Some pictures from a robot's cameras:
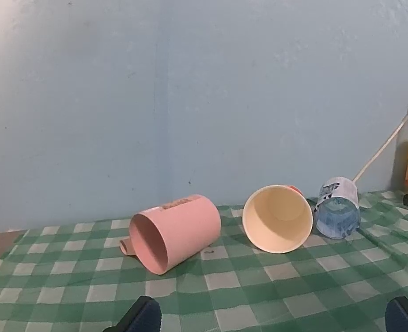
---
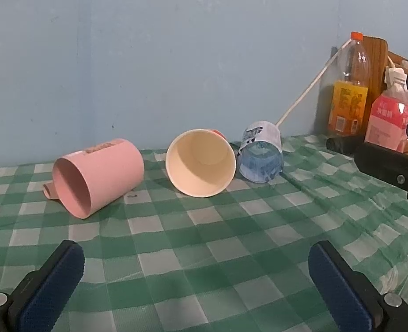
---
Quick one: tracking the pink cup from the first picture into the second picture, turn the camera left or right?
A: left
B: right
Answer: A
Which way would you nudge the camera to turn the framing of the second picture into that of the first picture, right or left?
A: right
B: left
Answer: B
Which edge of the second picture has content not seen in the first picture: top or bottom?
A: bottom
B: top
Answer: A
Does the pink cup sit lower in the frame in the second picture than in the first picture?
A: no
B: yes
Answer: A
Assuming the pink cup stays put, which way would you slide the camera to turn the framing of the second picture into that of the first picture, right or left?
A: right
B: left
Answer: B
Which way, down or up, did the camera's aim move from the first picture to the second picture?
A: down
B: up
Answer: A
